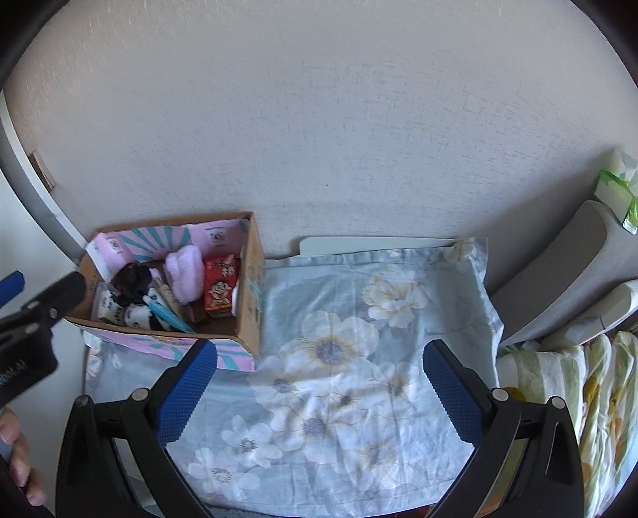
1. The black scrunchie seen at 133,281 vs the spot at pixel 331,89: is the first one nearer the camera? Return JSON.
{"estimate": false}
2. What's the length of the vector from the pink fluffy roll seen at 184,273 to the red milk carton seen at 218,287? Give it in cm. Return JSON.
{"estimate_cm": 4.9}
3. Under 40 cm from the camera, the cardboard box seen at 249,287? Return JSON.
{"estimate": true}
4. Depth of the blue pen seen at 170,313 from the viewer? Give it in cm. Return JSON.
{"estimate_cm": 24.5}
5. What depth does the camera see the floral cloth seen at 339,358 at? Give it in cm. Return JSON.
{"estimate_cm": 26.5}
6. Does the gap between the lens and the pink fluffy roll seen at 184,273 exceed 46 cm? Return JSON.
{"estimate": false}
